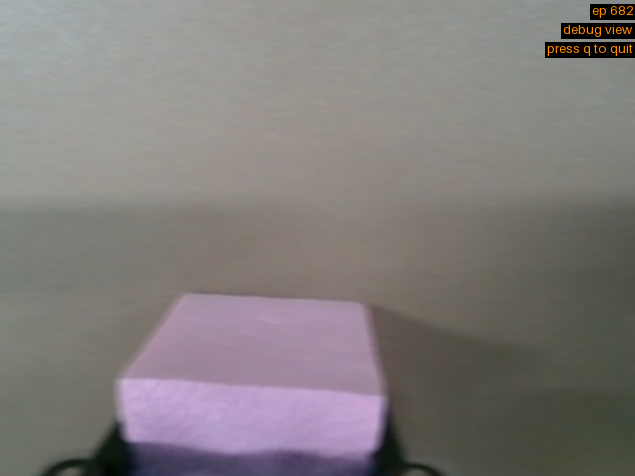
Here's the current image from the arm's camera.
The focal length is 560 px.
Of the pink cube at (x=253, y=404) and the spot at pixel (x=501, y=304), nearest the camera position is the pink cube at (x=253, y=404).
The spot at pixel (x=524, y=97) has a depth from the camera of 0.162 m.
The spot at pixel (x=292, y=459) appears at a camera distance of 0.125 m.
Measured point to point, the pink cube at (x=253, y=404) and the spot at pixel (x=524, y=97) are 0.113 m apart.
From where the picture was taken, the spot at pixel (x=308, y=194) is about 0.171 m away.
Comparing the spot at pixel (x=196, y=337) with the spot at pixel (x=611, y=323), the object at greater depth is the spot at pixel (x=611, y=323).
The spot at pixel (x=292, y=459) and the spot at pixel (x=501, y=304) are 0.085 m apart.
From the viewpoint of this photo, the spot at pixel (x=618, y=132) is 0.162 m away.
